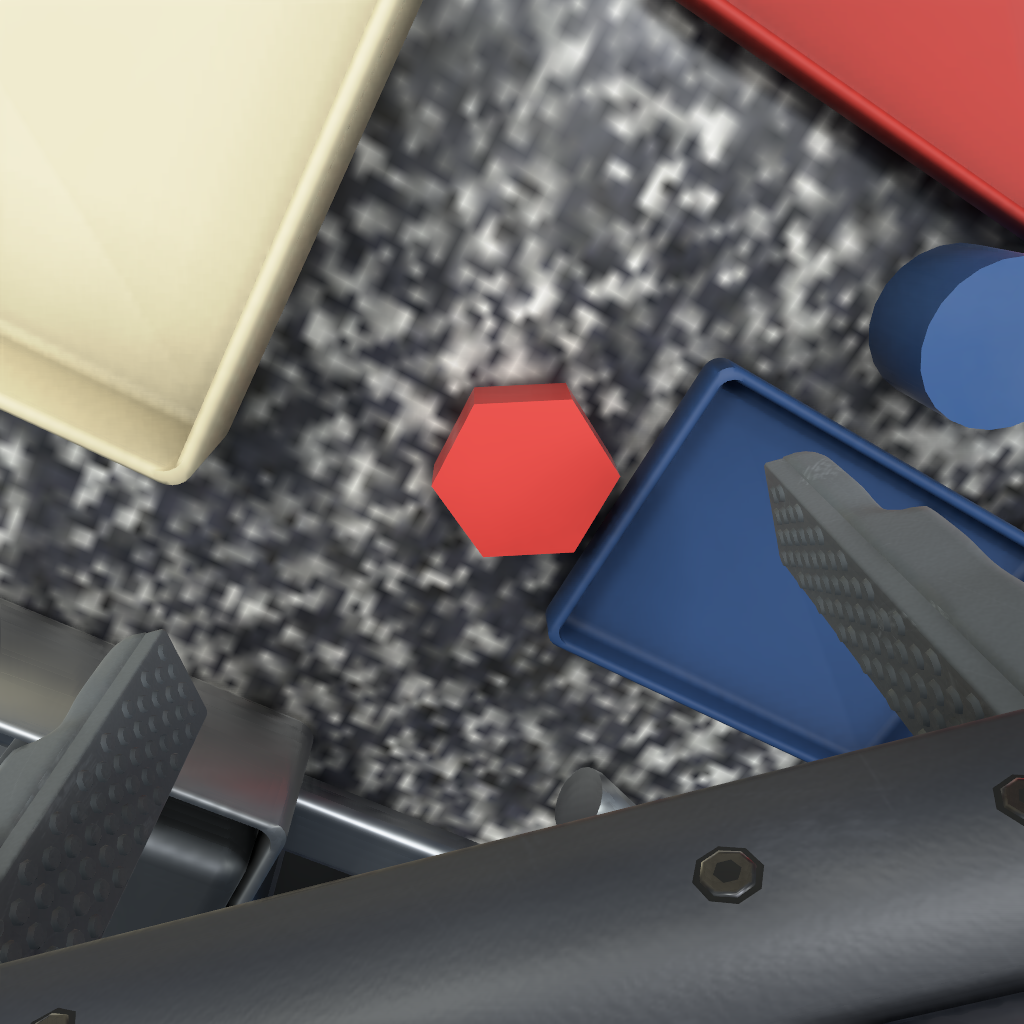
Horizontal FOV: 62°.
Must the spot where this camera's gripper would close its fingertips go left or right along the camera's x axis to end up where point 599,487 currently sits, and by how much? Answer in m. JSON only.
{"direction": "right", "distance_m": 0.030}

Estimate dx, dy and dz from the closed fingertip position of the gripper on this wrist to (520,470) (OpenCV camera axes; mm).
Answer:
(9, -25, 59)

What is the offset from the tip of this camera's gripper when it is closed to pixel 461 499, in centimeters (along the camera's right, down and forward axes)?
(-0.6, -1.8, 6.1)

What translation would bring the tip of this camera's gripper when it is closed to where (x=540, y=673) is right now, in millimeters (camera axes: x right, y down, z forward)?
(16, 34, 102)

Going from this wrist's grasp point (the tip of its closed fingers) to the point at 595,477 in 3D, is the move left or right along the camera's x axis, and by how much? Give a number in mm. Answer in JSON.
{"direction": "right", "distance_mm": 29}

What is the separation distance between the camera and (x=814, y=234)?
0.21 metres

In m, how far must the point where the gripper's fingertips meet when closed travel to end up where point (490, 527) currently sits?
0.07

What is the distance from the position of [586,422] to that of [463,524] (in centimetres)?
4.1

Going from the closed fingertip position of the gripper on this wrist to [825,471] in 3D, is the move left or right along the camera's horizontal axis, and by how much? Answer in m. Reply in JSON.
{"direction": "right", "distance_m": 0.058}

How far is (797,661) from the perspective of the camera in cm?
25.6

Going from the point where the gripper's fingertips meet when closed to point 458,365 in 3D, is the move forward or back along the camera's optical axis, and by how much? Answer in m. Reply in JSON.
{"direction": "forward", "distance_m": 0.064}

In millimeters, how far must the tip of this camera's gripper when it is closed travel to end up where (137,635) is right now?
61

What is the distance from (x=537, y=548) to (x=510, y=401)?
0.04m

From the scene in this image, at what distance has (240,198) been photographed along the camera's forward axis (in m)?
0.20

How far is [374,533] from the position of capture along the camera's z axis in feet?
0.78

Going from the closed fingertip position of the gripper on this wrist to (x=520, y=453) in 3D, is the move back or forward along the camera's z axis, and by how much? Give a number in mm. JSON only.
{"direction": "forward", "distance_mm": 57}

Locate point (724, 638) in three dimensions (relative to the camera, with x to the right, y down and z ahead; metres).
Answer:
(0.063, 0.038, 0.252)

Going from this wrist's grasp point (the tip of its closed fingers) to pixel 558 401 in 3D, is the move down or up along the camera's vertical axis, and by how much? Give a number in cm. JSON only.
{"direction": "up", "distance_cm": 4.2}

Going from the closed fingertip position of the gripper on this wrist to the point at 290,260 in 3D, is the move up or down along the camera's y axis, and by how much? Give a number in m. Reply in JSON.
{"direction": "up", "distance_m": 0.068}

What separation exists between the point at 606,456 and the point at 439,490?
1.70 inches
